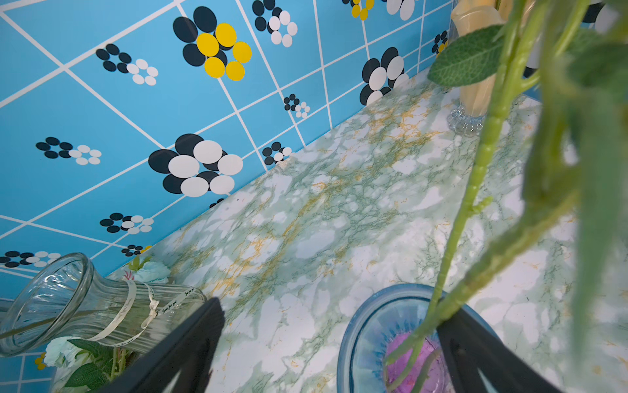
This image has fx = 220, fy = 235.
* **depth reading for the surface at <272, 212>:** 19.8 inches
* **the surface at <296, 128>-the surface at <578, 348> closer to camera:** The surface at <578, 348>
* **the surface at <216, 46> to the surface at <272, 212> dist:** 12.4 inches
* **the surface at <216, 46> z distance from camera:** 15.0 inches
